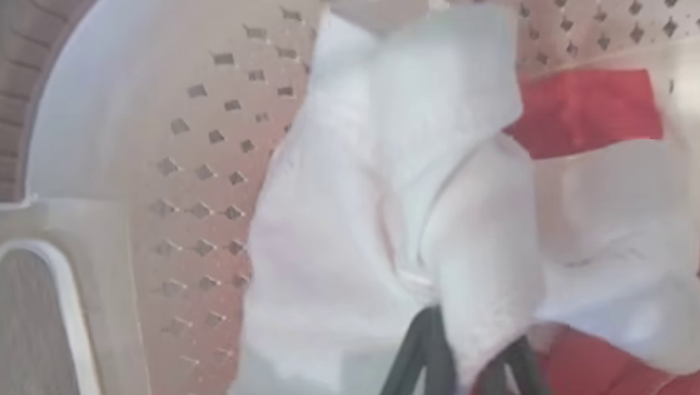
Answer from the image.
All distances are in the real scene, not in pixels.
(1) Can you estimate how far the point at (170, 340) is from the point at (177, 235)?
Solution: 1.4 in.
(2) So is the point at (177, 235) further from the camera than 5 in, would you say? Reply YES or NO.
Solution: YES.
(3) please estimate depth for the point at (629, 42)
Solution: 8.2 in.
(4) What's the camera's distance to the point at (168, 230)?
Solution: 8.8 in.
